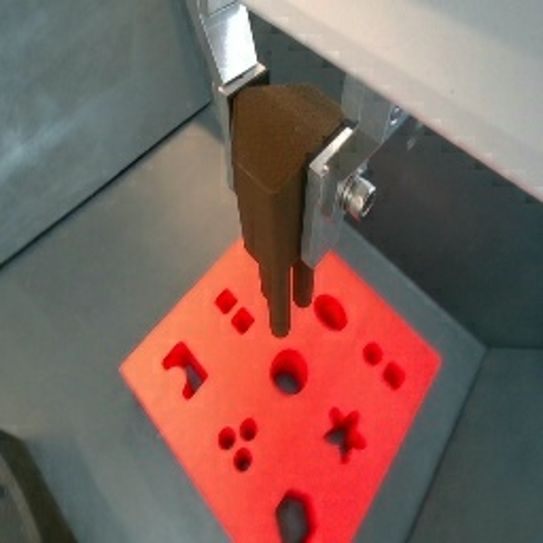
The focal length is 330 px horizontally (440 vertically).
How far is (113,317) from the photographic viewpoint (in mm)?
395

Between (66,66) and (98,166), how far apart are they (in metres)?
0.102

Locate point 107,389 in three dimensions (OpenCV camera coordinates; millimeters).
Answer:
(-173, 97, 360)

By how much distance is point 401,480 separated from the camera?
1.104ft

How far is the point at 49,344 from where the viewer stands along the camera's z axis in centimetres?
37.7

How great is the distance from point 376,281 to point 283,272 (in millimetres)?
321

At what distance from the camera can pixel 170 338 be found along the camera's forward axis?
33.4 cm

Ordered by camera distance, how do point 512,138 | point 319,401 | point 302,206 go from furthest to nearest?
point 319,401
point 302,206
point 512,138

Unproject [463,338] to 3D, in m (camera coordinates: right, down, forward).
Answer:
(0.244, 0.062, 0.405)

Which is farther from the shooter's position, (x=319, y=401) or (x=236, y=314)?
(x=236, y=314)

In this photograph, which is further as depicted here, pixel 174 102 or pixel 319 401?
pixel 174 102

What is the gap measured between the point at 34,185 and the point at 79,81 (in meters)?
0.122

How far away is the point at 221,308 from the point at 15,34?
367 millimetres

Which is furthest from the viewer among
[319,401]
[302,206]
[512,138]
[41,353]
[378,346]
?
[41,353]

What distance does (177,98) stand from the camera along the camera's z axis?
52.4 centimetres

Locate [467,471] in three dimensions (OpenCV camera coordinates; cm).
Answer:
(19.7, 14.7, 31.9)

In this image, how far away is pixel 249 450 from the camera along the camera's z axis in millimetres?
295

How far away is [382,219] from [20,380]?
44.6 centimetres

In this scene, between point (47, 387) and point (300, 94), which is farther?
point (47, 387)

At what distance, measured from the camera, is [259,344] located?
0.335 m

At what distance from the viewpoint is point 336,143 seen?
112 millimetres

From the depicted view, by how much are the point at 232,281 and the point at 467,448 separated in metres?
0.276

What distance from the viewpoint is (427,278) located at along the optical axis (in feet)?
1.362
